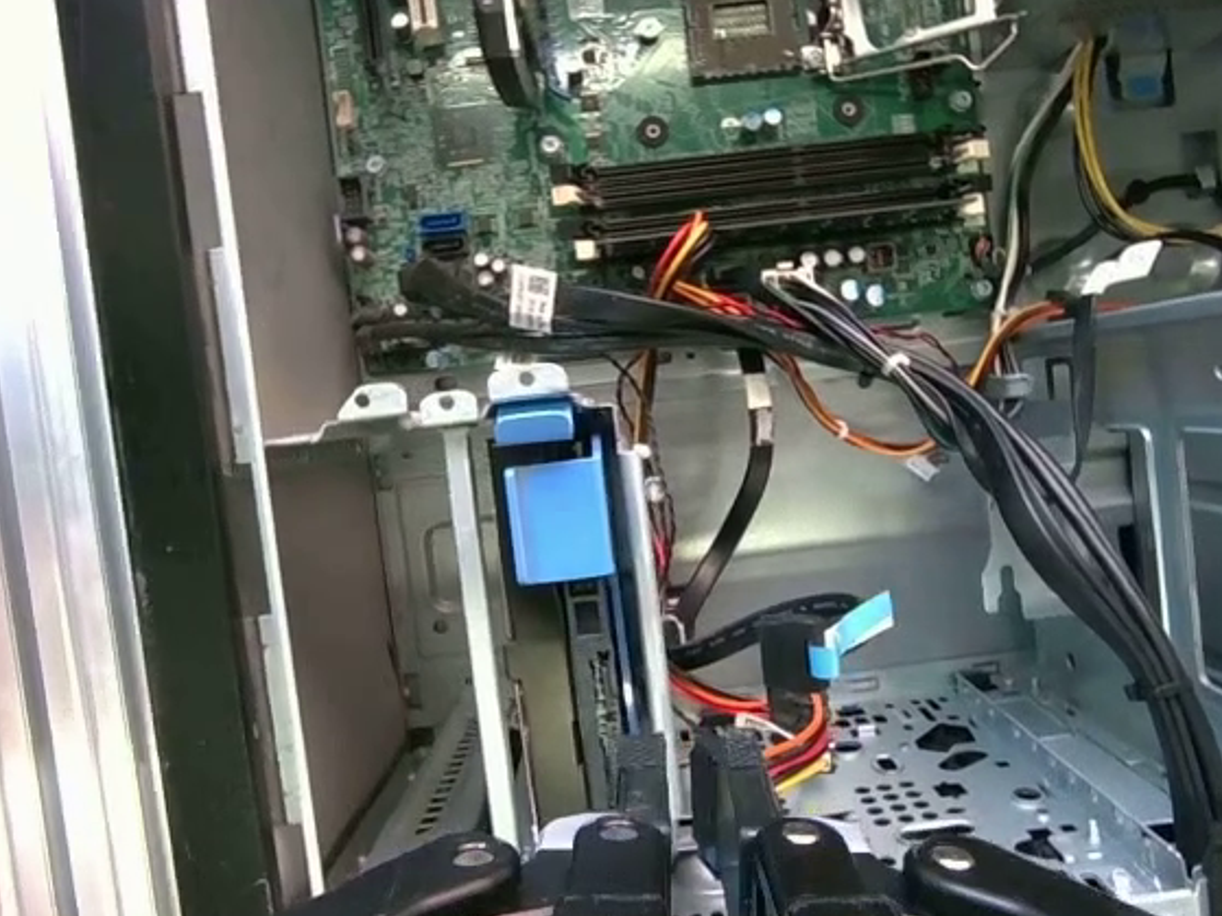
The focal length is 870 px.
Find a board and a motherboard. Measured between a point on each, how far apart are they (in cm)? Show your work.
Board: pixel (427, 138), depth ≈ 32.5 cm
Motherboard: pixel (562, 75), depth ≈ 32.5 cm
Difference in the image plane ≈ 5.6 cm
Depth difference = 32.5 - 32.5 = 0.0 cm
Straight-line distance = √(difference in the image plane² + depth difference²) = √(5.6² + 0.0²) = 5.6 cm
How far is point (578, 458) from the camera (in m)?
0.20
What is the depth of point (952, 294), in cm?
33.1
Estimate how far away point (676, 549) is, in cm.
34.8
